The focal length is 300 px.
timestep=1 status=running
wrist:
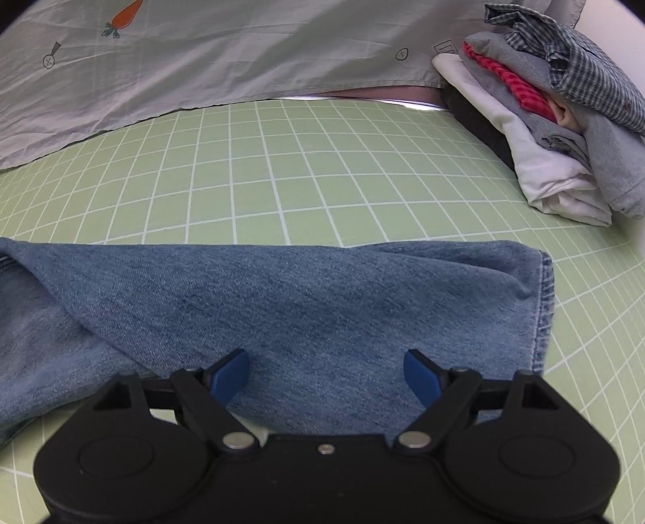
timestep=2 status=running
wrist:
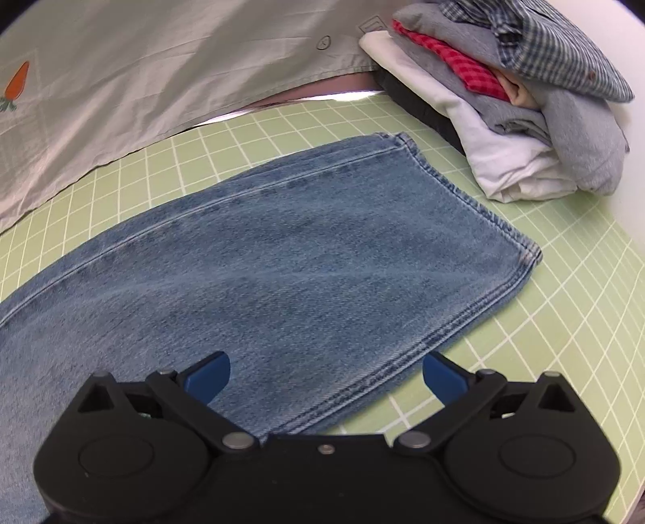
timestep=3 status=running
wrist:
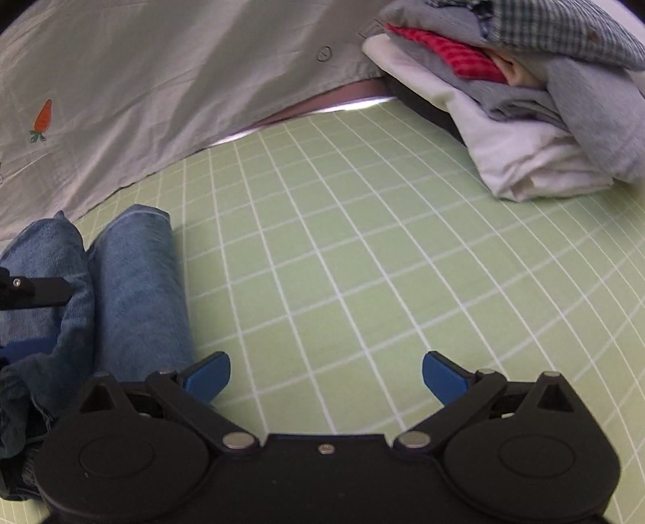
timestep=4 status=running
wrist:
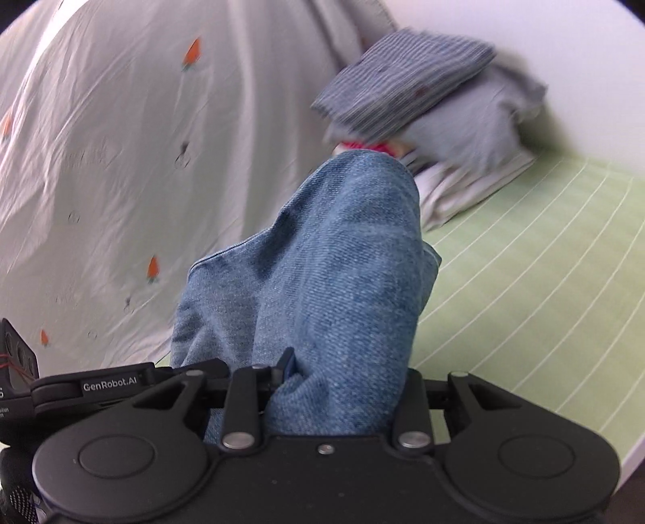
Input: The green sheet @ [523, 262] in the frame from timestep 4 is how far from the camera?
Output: 30.4 centimetres
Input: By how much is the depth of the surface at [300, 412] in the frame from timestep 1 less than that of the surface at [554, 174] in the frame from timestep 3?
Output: 10.3 centimetres
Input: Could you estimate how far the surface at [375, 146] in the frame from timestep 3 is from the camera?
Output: 33.8 centimetres
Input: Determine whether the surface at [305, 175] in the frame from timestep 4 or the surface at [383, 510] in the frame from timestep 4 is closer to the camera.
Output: The surface at [383, 510] in the frame from timestep 4
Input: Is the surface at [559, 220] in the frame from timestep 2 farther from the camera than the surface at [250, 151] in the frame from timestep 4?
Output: No
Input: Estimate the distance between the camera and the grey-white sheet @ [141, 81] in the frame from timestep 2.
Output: 26.6 centimetres
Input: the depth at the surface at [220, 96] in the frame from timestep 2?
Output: 33.6 centimetres
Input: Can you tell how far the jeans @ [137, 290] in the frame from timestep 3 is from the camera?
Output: 18.5 centimetres
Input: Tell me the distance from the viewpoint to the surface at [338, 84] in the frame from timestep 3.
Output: 39.3 centimetres
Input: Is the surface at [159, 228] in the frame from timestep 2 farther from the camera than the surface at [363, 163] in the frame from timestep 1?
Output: No
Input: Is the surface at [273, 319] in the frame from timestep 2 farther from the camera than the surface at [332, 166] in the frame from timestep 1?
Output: No
